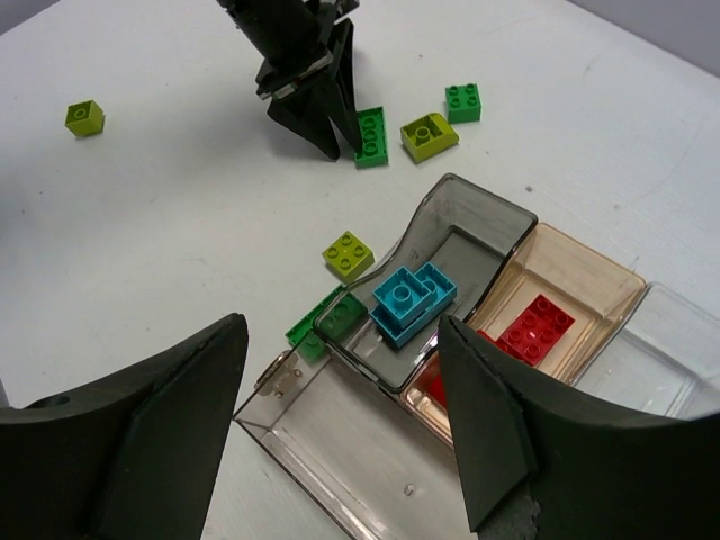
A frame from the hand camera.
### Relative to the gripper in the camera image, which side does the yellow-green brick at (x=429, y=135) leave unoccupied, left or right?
left

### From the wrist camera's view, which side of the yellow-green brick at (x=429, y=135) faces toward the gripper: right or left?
left

